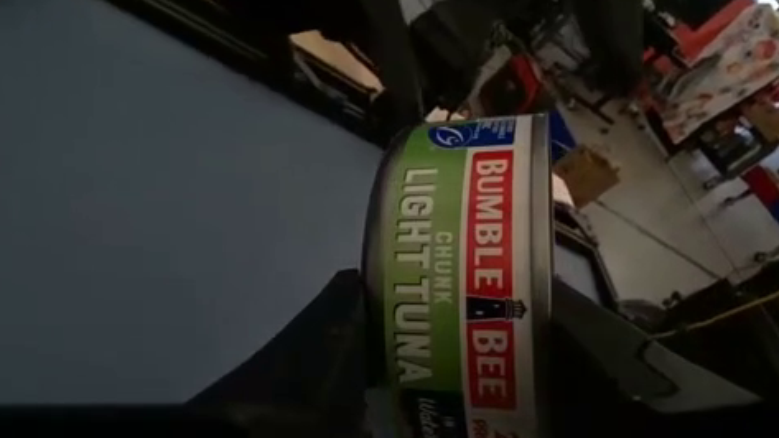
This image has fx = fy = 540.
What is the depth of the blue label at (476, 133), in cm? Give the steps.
True span ≈ 1.6 cm
Opposite edges: (429, 137), (514, 131)
Span in pixels = √((514 - 429)² + (137 - 131)²) = 85 px
Depth = focal length × true span / span in pixels = 540 × 1.6 / 85 = 10.2 cm
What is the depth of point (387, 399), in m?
0.091
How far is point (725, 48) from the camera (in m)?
5.329
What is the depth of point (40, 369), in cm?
25.9
